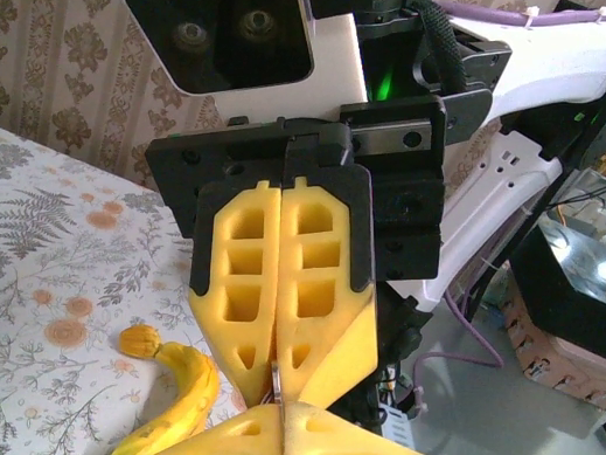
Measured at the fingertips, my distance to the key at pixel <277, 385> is 1.8 centimetres.
